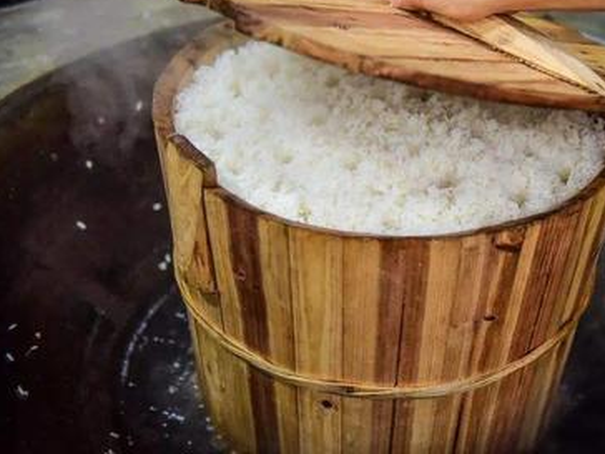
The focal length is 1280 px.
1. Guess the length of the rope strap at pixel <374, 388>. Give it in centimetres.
28.9 cm
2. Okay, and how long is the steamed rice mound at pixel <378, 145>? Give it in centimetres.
33.1 cm
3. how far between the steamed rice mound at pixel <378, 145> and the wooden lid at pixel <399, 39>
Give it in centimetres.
10.5 cm
